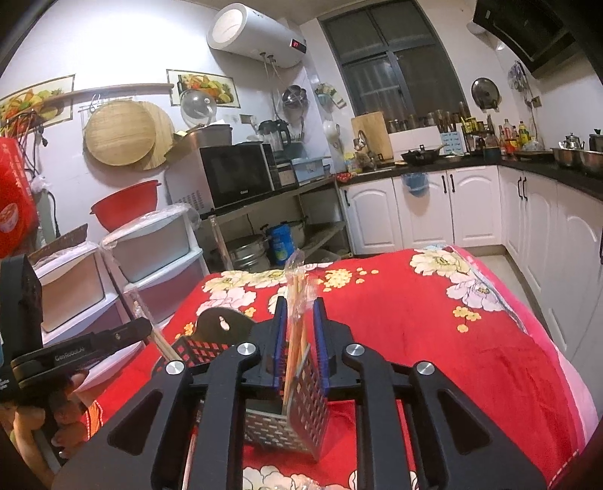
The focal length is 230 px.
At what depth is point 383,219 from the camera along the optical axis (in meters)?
1.659

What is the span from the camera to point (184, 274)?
2.442ft

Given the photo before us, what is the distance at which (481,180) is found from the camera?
1.163m

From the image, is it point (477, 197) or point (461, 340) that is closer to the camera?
point (461, 340)

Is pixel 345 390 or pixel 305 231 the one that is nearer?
pixel 345 390

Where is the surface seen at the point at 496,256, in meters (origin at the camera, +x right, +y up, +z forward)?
(1.468, -0.068, 1.262)

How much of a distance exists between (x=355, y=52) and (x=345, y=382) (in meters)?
2.738

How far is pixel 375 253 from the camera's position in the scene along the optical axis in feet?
5.940

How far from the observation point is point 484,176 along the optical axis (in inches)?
44.84

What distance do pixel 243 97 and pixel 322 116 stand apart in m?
0.765

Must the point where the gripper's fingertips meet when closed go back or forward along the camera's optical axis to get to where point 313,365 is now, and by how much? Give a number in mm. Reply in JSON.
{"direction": "forward", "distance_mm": 61}

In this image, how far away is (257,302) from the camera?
1.666ft

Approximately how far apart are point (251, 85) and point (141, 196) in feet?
4.770

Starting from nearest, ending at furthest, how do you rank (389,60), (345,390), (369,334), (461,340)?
(345,390) → (461,340) → (369,334) → (389,60)

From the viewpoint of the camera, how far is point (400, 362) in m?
0.253

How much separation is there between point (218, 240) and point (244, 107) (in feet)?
3.978

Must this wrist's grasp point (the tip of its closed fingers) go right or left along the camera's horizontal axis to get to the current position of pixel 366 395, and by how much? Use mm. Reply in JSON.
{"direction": "right", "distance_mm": 19}

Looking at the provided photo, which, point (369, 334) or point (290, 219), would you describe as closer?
point (369, 334)

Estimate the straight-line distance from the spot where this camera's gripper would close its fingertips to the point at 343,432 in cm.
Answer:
18.2

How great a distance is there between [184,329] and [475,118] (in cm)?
235.9

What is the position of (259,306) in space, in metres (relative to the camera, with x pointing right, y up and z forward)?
(-0.089, -0.129, 0.495)

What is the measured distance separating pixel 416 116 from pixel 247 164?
172.9 cm

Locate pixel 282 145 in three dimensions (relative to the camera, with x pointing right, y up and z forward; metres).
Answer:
(-0.101, 0.595, 1.258)

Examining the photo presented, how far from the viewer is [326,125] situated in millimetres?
1873

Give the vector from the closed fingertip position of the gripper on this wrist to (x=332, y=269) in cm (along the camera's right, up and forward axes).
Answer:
(8.2, -1.8, 43.9)

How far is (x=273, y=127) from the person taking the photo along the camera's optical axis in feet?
3.964

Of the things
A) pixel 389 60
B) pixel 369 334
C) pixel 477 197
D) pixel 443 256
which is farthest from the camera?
pixel 389 60
